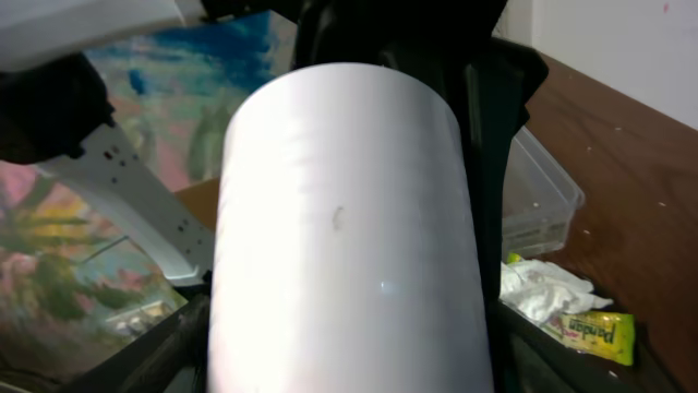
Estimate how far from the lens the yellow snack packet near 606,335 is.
37.8 cm.

